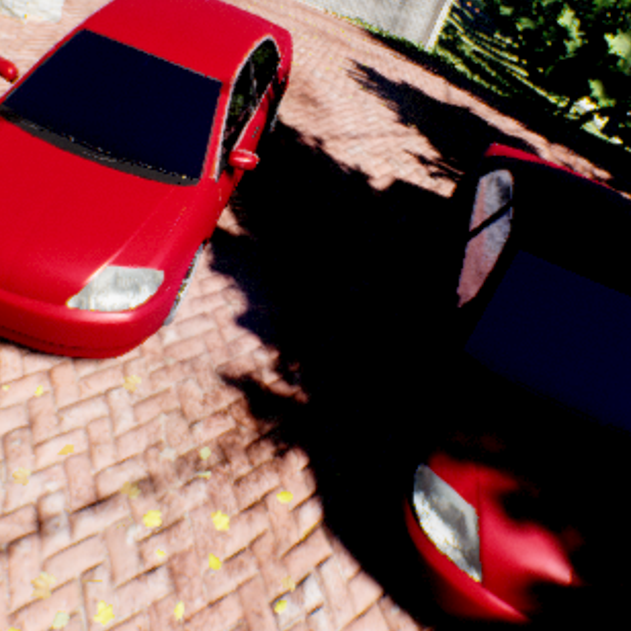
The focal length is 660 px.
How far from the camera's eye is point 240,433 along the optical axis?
4.78 m

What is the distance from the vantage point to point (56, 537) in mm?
3911

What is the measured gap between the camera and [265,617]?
4.02m

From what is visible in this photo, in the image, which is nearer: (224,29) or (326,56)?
(224,29)

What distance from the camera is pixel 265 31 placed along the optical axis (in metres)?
6.05

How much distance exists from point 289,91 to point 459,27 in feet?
123

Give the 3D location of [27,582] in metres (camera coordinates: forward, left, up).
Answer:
(3.71, 1.52, -1.36)

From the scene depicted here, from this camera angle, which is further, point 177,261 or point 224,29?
point 224,29

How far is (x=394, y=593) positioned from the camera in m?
4.38

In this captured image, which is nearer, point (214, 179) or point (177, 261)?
point (177, 261)

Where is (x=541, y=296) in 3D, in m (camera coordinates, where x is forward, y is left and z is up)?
(4.69, -1.58, 0.18)

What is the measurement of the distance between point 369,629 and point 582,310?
2.45 m

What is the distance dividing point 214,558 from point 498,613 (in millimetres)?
1600

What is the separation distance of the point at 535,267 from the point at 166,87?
314cm

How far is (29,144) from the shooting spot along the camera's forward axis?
4.49m

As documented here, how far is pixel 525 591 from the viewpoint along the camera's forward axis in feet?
12.5

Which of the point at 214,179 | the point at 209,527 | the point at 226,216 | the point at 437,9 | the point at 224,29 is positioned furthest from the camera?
the point at 437,9

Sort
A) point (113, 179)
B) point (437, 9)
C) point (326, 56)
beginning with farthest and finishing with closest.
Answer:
point (437, 9) → point (326, 56) → point (113, 179)

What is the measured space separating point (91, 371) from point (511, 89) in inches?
739

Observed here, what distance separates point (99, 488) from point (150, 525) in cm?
39

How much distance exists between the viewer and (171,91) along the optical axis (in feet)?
16.3

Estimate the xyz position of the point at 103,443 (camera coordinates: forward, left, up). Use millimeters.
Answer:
(4381, 1369, -778)

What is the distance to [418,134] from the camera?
9567 mm
